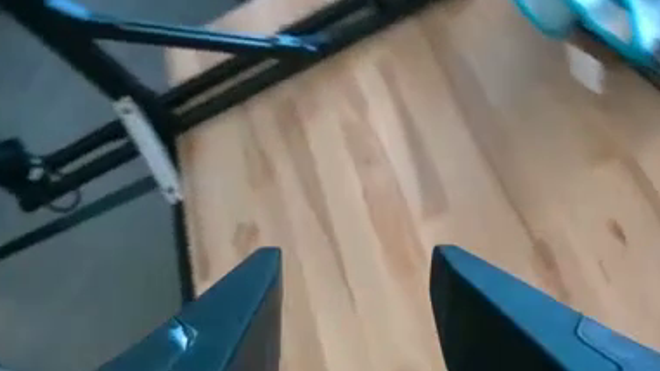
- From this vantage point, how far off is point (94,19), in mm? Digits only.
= 653
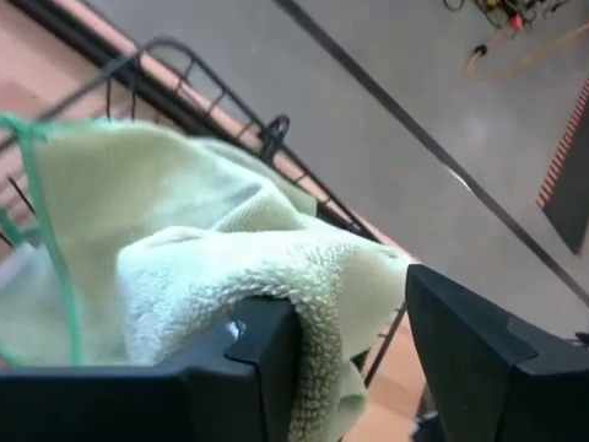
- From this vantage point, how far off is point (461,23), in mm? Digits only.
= 2110
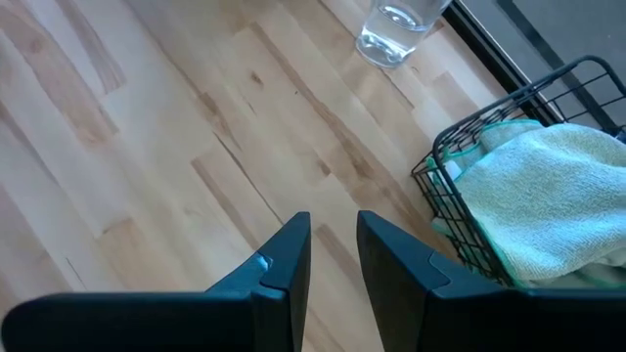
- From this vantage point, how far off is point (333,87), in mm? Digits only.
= 418
